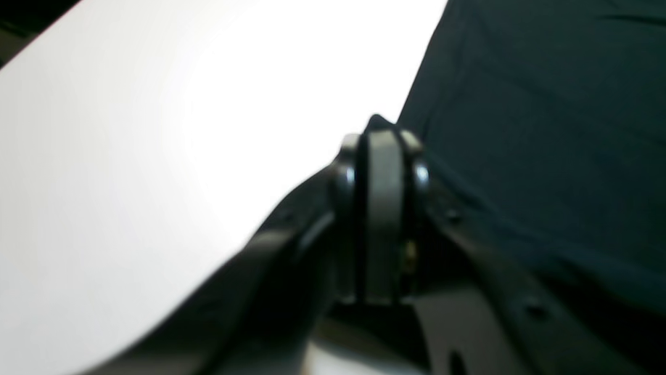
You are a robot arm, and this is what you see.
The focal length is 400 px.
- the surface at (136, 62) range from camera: 11 inches.
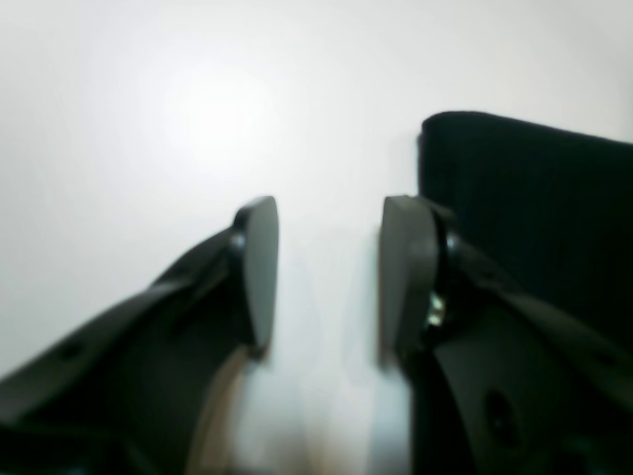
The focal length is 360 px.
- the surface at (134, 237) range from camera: 5 inches.
